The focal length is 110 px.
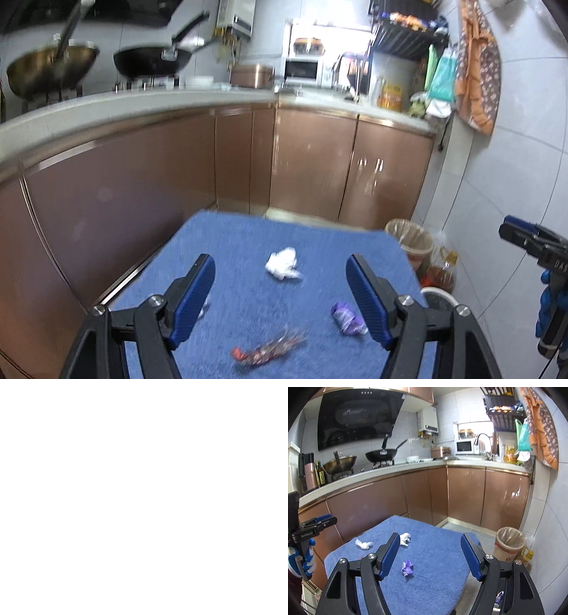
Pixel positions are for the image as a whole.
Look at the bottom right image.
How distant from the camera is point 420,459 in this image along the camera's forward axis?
138.7 centimetres

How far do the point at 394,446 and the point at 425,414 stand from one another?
2.392 ft

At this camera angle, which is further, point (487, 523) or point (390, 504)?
point (487, 523)

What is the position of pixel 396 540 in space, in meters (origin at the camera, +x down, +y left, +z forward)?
(0.035, 0.035, 0.104)

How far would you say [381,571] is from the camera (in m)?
0.063

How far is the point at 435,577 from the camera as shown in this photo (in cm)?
30.8

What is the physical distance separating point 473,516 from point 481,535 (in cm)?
24.4

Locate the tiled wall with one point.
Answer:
(547, 527)

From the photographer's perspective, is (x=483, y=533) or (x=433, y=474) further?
(x=483, y=533)

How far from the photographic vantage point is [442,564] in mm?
360

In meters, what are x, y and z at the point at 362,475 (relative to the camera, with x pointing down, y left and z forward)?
(-0.183, 0.408, 0.536)

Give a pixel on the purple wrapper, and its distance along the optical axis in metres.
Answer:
(407, 568), 0.319 metres

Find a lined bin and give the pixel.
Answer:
(509,546)

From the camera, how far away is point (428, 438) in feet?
4.960

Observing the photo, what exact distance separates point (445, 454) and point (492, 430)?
34.23 inches

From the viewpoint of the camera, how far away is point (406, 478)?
806mm

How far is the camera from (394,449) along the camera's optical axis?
0.821m

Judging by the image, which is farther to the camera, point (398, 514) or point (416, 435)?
point (416, 435)

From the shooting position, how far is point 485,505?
3.337ft

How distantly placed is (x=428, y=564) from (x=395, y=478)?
610mm

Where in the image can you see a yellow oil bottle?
(527, 556)
